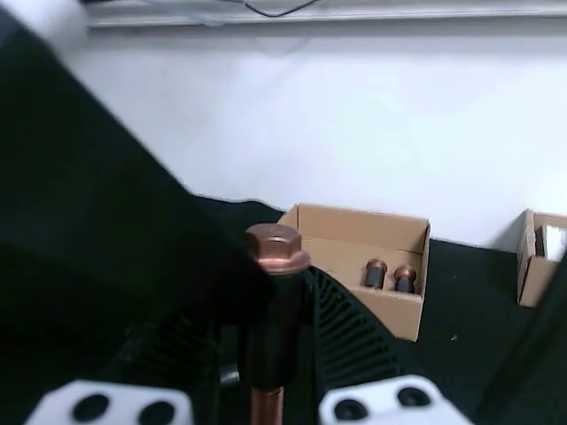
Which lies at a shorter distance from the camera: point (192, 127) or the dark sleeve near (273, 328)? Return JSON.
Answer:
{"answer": "dark sleeve near (273, 328)"}
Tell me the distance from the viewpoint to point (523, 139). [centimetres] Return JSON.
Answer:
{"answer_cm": 40.1}
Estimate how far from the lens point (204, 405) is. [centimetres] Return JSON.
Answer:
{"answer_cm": 7.8}
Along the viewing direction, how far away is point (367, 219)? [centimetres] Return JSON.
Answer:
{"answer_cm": 44.3}
